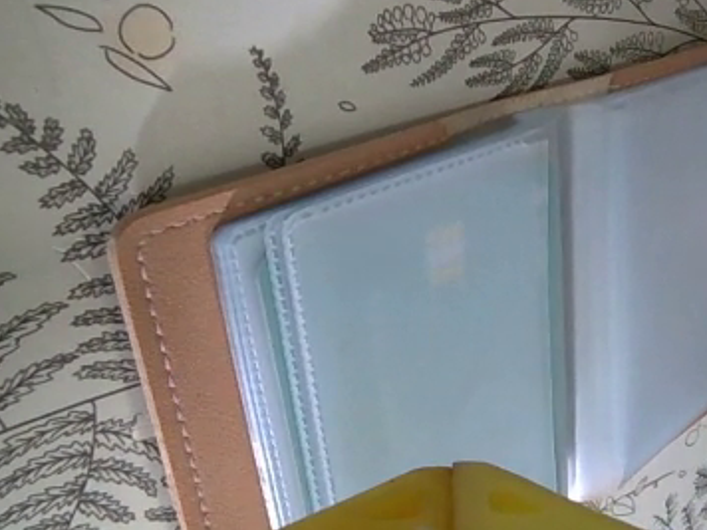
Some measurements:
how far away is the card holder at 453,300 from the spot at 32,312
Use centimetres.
6.7 cm
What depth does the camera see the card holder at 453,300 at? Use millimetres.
138 mm
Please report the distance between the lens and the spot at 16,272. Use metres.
0.106 m
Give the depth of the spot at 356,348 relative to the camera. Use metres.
0.129 m
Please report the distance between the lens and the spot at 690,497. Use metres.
0.234 m
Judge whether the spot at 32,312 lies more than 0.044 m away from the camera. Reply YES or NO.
YES
